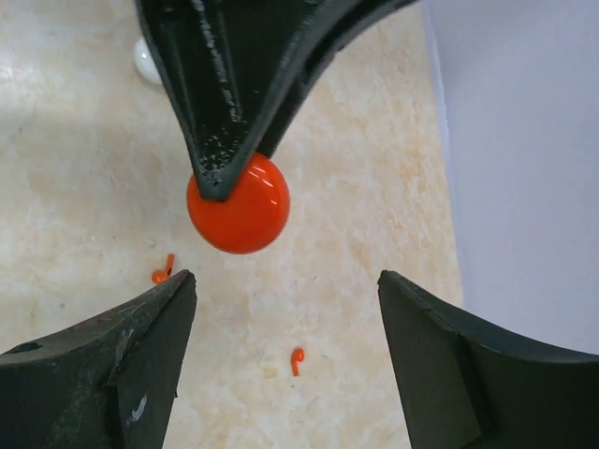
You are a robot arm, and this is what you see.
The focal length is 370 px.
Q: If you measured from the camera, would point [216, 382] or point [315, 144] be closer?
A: Point [216, 382] is nearer.
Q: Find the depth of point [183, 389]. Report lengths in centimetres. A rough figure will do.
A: It's 36 centimetres away.
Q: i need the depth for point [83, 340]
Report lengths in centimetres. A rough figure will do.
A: The depth is 8 centimetres.
